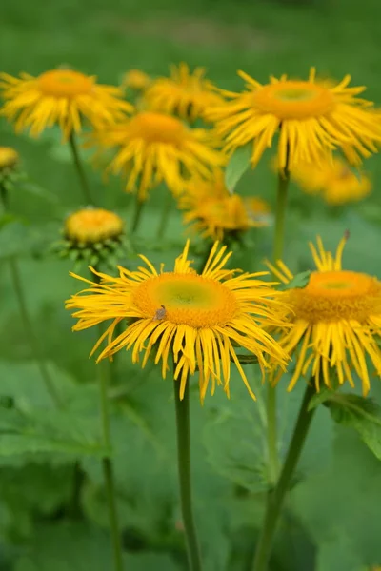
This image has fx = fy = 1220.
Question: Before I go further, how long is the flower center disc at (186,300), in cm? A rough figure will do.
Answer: 3 centimetres

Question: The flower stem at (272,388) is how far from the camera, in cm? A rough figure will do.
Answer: 48 centimetres

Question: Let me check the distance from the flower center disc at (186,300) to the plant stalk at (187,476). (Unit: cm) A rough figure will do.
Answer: 7 centimetres

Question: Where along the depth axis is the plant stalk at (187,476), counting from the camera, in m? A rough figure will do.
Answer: 0.44 metres

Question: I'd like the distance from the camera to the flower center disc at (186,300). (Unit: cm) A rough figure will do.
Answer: 41 centimetres

